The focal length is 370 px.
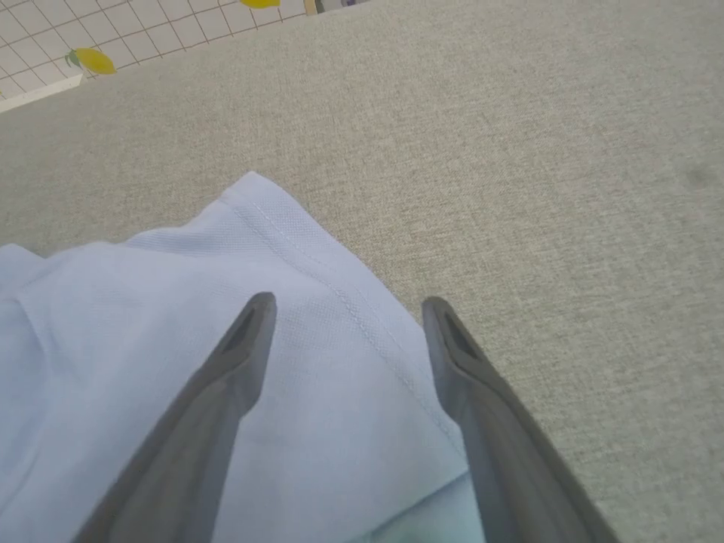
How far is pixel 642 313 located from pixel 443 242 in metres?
0.070

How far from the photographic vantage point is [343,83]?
0.203 metres

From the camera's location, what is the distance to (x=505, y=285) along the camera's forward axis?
0.138 metres

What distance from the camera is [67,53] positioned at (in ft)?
2.087

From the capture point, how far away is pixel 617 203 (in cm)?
15.1

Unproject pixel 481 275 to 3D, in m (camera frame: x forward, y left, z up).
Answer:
(0.141, -0.044, -0.002)

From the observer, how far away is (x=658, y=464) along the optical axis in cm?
11.1

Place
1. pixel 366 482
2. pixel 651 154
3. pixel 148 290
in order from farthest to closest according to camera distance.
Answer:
pixel 651 154
pixel 148 290
pixel 366 482

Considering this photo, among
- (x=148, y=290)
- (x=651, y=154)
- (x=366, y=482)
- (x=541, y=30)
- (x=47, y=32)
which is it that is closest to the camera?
(x=366, y=482)

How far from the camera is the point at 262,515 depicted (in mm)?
113

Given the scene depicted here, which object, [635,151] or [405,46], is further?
[405,46]

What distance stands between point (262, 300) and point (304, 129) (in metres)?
0.118

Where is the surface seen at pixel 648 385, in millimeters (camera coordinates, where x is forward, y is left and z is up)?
(120, -90, -36)

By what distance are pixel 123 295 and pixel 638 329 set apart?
0.181 m

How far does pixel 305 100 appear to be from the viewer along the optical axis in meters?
0.199

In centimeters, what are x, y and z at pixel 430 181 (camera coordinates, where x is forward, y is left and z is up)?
(16.3, -3.0, 3.9)

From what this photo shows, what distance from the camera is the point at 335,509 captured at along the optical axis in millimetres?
113

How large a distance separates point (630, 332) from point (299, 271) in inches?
4.57

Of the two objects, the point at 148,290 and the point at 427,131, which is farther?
the point at 427,131

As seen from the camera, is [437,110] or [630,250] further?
[437,110]

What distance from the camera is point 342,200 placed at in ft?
0.532

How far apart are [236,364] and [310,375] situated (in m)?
0.052

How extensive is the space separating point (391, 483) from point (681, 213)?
147 millimetres
